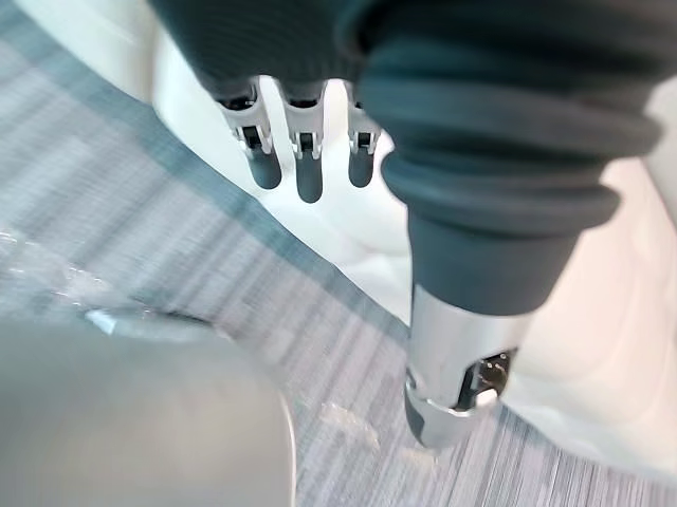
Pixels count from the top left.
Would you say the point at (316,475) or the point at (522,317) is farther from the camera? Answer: The point at (316,475) lies farther out.
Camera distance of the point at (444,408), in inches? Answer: Around 3.3 inches.
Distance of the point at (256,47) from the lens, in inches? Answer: Roughly 2.6 inches from the viewpoint.
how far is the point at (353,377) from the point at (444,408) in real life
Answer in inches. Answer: I'd say 27.9 inches.
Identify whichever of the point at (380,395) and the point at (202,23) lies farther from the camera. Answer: The point at (380,395) is further.
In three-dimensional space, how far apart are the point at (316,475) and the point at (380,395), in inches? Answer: It comes to 8.7 inches.
